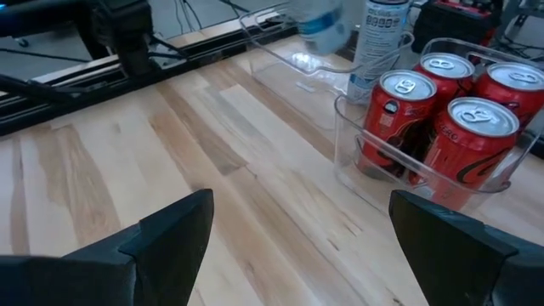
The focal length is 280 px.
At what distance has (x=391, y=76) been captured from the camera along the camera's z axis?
0.950 feet

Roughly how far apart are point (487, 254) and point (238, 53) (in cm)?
61.5

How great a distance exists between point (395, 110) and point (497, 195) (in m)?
0.188

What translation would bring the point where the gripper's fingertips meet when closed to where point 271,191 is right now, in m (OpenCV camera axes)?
(-0.018, 0.028, 0.238)

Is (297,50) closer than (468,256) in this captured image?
No

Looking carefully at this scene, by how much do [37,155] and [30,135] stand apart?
6.0 centimetres

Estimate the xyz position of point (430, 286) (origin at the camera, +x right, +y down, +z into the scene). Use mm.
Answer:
(46, 40, 83)

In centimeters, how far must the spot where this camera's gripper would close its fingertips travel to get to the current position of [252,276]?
19.9

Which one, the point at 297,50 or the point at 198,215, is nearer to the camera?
the point at 198,215

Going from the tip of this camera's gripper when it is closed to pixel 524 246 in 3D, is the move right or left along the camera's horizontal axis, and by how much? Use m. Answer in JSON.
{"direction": "right", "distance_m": 0.046}

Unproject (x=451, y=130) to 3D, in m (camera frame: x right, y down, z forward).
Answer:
(0.152, -0.021, 0.240)

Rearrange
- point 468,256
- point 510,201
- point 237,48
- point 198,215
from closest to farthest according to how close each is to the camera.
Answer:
point 468,256
point 198,215
point 510,201
point 237,48

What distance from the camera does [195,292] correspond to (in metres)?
0.265

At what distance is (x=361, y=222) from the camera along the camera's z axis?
312 millimetres

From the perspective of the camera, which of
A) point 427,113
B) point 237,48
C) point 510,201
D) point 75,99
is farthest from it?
point 237,48

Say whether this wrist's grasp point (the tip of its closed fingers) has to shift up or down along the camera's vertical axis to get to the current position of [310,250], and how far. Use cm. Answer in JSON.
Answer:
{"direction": "down", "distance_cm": 8.3}

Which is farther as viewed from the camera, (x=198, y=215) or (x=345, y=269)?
(x=345, y=269)

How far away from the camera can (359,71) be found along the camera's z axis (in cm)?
38.5

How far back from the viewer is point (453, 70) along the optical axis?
0.293 metres

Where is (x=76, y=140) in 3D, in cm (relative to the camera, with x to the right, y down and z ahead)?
(-31.5, -2.2, 42.6)

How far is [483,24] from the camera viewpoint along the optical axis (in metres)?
1.888

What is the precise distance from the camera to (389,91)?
0.890ft

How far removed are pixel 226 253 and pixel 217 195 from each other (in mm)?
78

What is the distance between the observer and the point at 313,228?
309 mm

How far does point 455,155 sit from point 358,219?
0.122 m

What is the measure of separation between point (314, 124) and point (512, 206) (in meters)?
0.268

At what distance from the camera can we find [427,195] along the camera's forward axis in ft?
0.933
